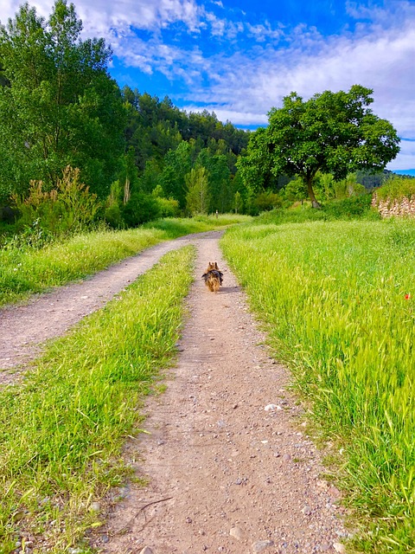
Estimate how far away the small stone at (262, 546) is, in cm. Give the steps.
Edges: (253, 552), (269, 540)
True size ≈ 10.1 cm
Size in the image = √((269 - 253)² + (552 - 540)²) = 20 px
Focal length ≈ 330 px
Distance from the camera = focal length · true size / size in the image = 330 · 10.1 / 20 = 166.7 cm
